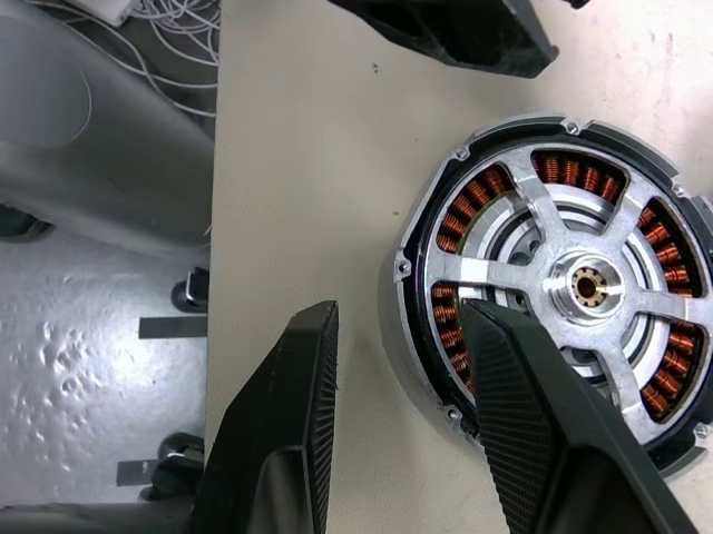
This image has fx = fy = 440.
Which sits in front relative to the camera, pixel (499, 134) or pixel (56, 369)? -> Pixel (499, 134).
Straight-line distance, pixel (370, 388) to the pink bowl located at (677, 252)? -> Pink bowl not found.
how far the round dark-rimmed motor housing located at (607, 129) from pixel (562, 199) -> 2 cm.
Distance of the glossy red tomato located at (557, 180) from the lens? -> Not in this picture.
